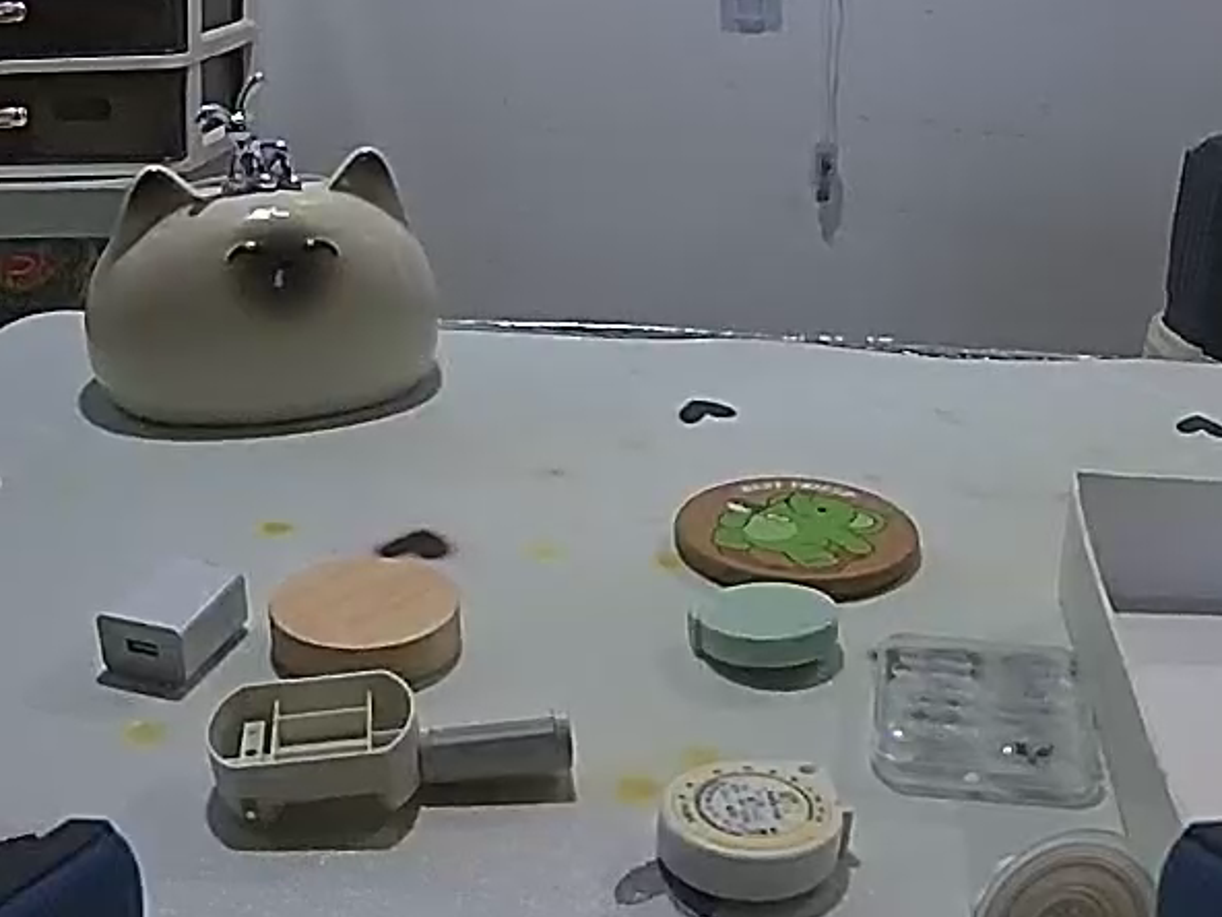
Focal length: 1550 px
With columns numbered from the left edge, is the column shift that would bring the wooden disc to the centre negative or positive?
positive

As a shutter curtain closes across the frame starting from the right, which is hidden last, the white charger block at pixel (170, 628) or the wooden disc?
the white charger block

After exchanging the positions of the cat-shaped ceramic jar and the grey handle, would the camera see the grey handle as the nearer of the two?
no

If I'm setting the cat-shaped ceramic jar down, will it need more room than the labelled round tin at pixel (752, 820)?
yes

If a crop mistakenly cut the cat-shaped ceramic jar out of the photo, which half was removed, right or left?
left

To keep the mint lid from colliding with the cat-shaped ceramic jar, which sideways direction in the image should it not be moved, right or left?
left

